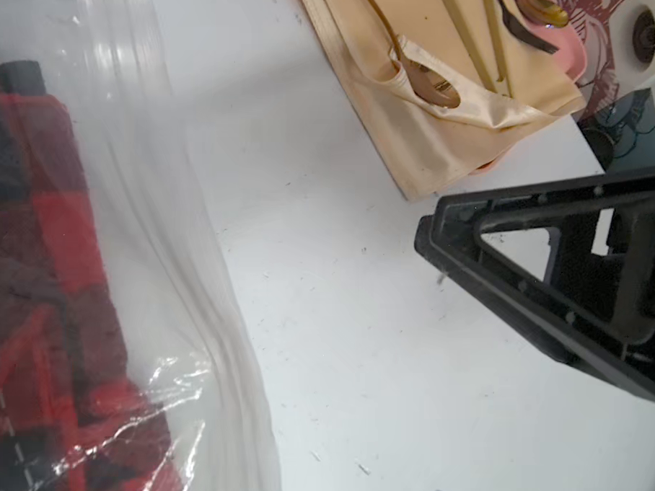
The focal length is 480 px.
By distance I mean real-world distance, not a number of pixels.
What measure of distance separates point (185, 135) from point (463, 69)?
0.837 ft

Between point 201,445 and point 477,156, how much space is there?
0.900 ft

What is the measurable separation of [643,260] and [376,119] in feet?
0.751

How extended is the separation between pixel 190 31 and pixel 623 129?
1.502 feet

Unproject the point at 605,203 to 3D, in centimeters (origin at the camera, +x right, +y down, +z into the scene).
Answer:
(8.9, -1.3, 15.5)

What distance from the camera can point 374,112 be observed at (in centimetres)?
35.0

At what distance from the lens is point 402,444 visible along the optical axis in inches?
11.50

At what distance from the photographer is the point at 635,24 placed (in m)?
0.184

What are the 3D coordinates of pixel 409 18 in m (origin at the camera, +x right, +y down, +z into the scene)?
(0.068, -0.176, 0.400)

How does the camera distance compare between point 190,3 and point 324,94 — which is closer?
point 190,3

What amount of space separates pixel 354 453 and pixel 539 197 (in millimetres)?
179

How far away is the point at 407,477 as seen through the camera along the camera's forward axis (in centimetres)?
28.8

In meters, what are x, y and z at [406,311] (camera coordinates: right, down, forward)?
(0.052, 0.041, 0.322)

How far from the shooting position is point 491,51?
0.443 m

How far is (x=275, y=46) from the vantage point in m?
0.332

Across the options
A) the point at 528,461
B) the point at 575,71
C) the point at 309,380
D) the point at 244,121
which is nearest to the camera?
the point at 309,380

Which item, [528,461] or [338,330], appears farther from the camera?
[528,461]

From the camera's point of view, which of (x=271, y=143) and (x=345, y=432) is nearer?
(x=345, y=432)

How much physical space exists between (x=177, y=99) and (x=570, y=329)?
0.238 meters

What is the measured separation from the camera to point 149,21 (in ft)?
0.958

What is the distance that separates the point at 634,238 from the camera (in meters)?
0.155

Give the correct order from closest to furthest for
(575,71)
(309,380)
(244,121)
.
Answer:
(309,380) → (244,121) → (575,71)

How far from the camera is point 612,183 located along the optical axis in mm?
154
